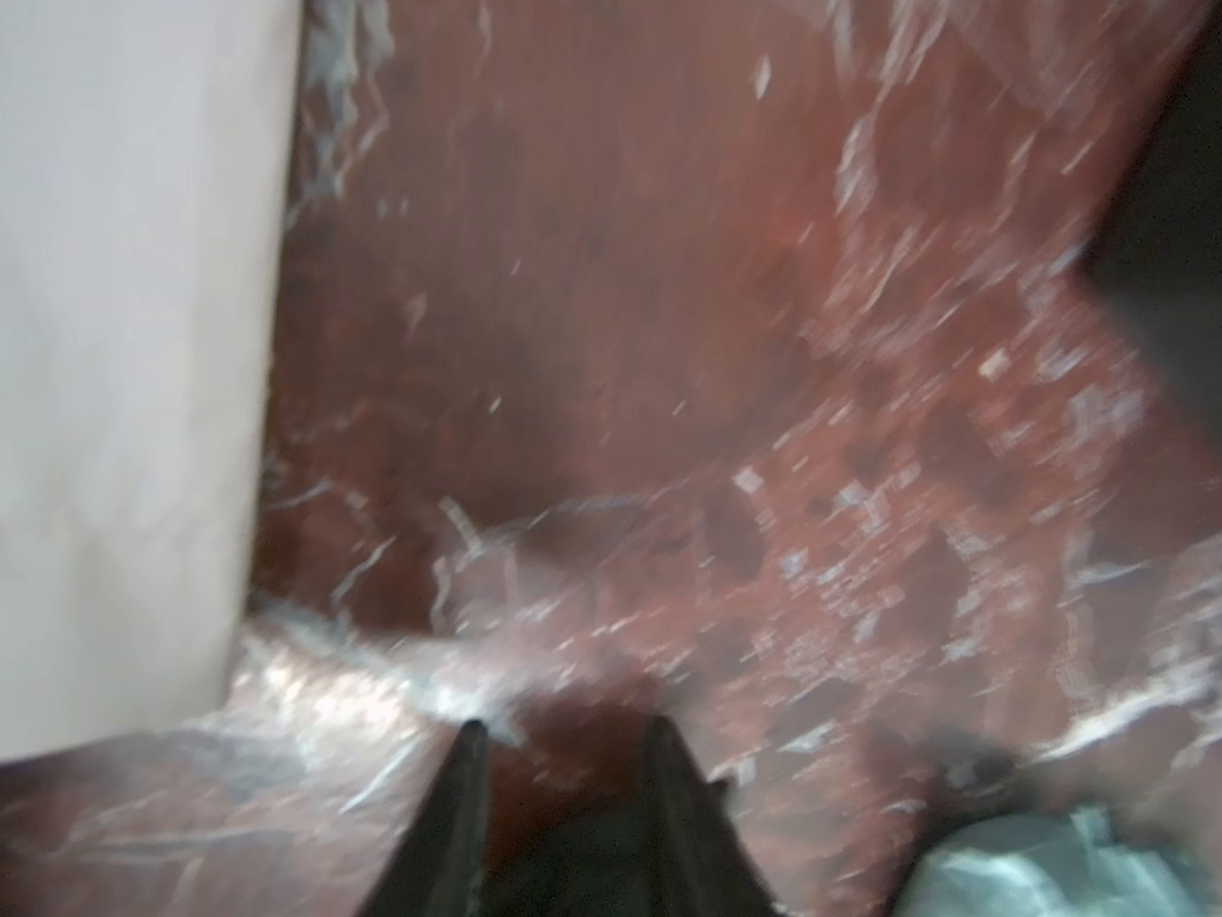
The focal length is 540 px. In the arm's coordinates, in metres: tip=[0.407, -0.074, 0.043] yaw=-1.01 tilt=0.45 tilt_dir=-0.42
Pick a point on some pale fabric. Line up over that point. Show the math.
Pale fabric: at (46, 110)
Spot straight below the gripper: (524, 656)
Error right in the picture: about -0.060 m
Error up in the picture: about 0.090 m
Picture right, in the arm's axes = (cos(yaw), sin(yaw)) = (cos(-1.01), sin(-1.01)) = (0.532, -0.847)
Picture up, in the arm's axes = (-sin(yaw), cos(yaw)) = (0.847, 0.532)
Move = error right * picture right + error up * picture up = -0.060 * (0.532, -0.847) + 0.090 * (0.847, 0.532) = (0.044, 0.099) m
New position = tip + move = (0.407, -0.074) + (0.044, 0.099) = (0.451, 0.025) m
Distance to move = sqrt(0.044^2 + 0.099^2) = 0.108 m
Lined up before the move (within 0.02 m)? 0.108 >= 0.02, so no
